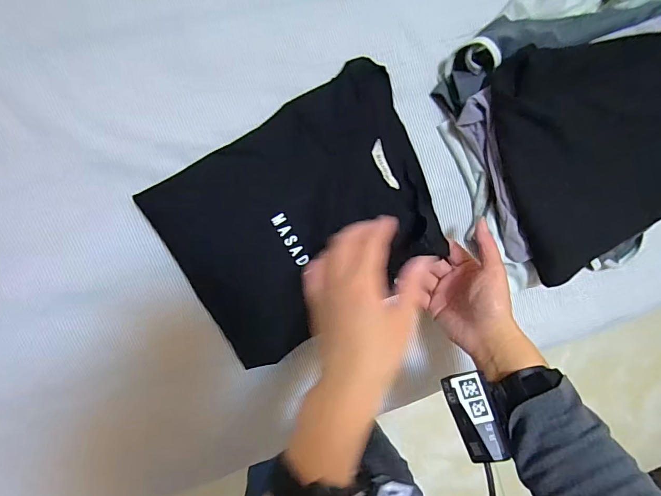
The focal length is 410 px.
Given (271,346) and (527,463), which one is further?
(271,346)

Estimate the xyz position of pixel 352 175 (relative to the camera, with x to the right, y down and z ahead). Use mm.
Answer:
(21, -73, 411)

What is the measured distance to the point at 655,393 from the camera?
1178 mm

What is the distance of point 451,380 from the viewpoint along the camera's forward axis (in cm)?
35.9

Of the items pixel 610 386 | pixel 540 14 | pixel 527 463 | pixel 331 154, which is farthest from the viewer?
pixel 610 386

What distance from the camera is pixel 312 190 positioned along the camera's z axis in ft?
1.303

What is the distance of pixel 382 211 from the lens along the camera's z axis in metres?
0.425

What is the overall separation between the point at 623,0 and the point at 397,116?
0.277m

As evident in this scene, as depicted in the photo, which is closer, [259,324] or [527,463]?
[527,463]

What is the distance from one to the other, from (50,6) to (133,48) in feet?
0.238

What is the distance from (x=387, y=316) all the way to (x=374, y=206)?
0.154 metres

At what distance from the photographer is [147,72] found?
0.383 m

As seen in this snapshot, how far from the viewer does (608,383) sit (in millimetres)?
1176

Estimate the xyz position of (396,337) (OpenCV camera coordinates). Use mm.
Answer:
(48, 65, 301)

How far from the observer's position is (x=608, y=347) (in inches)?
45.72

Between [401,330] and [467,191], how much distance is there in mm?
223

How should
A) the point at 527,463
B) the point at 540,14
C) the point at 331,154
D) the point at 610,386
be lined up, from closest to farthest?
the point at 527,463, the point at 331,154, the point at 540,14, the point at 610,386

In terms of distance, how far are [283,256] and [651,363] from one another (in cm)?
124.3

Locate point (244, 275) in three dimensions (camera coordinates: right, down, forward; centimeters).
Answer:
(-8.6, 2.7, 40.4)

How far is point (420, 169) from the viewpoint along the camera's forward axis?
17.43 inches

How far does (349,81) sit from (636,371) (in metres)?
1.246

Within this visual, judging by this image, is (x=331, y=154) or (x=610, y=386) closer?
(x=331, y=154)

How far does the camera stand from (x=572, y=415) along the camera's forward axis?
32.7 cm
